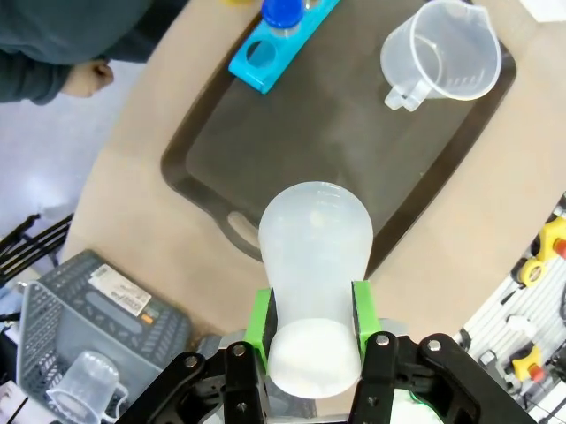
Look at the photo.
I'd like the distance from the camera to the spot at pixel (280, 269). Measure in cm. Estimated at 16.4 centimetres.
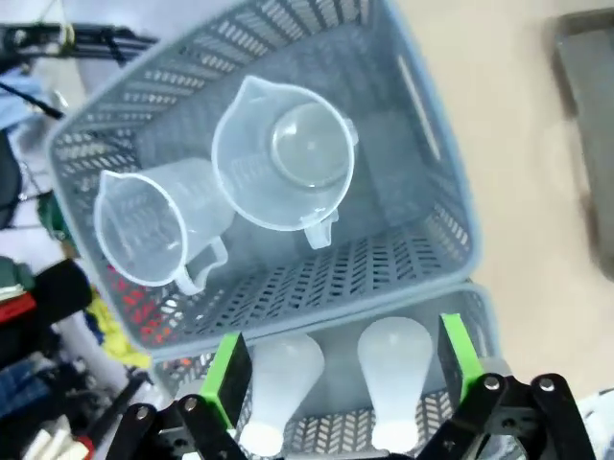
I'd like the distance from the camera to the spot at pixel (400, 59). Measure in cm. Estimated at 22.4 centimetres.
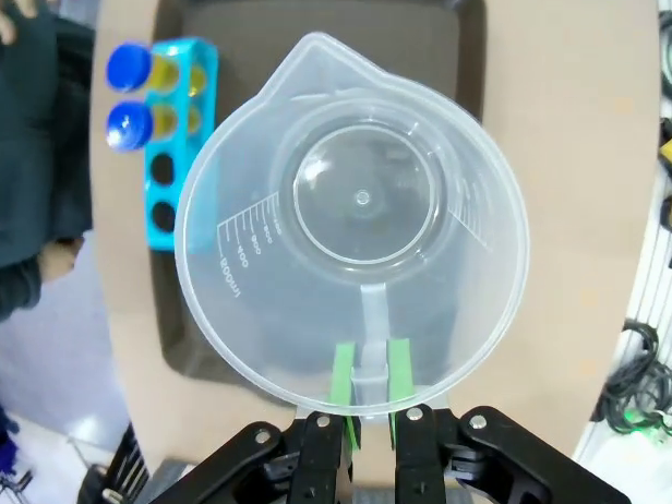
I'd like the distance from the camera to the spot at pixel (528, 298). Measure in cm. Estimated at 36.4 centimetres.
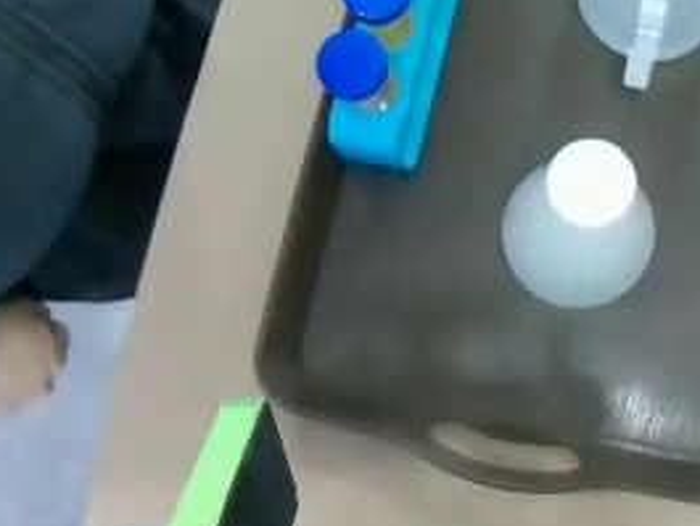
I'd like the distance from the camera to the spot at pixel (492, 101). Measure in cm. Estimated at 55.2 centimetres.
